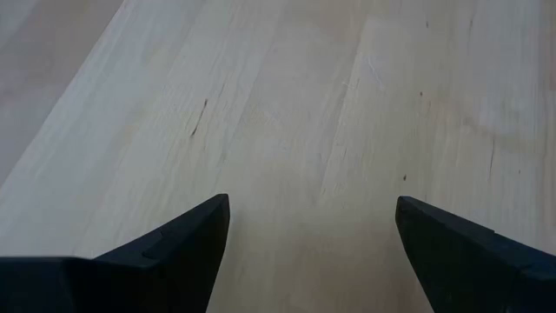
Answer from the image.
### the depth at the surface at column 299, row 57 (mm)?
Its depth is about 151mm.

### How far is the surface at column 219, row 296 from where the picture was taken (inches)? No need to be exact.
The surface at column 219, row 296 sits about 5in away.

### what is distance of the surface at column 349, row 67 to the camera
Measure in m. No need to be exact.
Estimated at 0.15m.

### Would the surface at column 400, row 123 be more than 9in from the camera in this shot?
No

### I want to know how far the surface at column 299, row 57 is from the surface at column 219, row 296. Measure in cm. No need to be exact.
Estimated: 12cm.

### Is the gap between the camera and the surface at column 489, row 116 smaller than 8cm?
No

